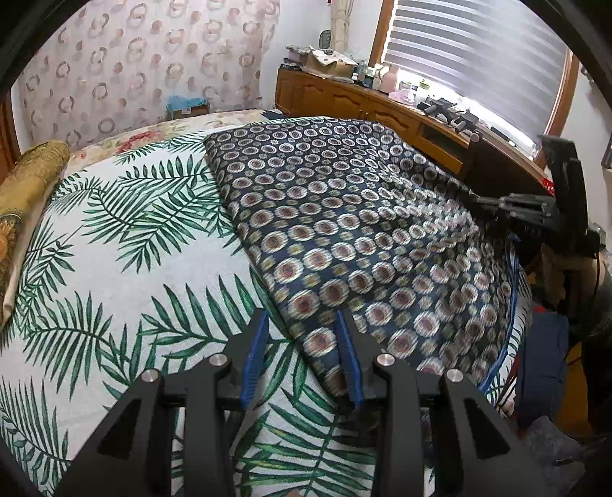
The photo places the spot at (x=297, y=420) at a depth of 4.1 inches.
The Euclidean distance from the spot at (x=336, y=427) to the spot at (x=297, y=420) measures 0.9 inches.
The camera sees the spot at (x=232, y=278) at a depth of 6.2 inches.
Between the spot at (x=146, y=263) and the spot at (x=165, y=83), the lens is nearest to the spot at (x=146, y=263).
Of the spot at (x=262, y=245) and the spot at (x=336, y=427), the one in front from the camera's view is the spot at (x=336, y=427).
